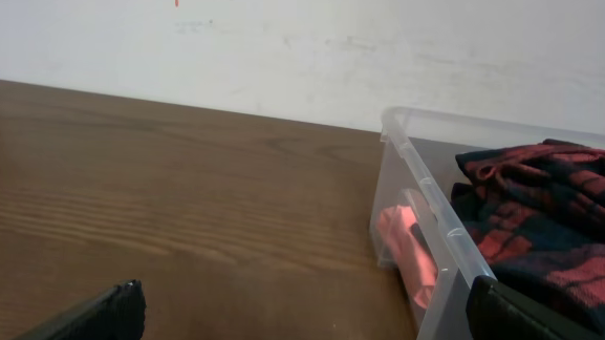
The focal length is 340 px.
distance the surface at (82,322) to the surface at (65,268) (inches):
10.2
less depth (the surface at (494,48) vs the surface at (65,268)):
surface at (65,268)
farther object (the surface at (472,320) | the surface at (557,233)):
surface at (557,233)
distance camera to the surface at (82,322) (inches):
2.8
proximity winner the surface at (0,190) vs the surface at (233,124):
surface at (0,190)
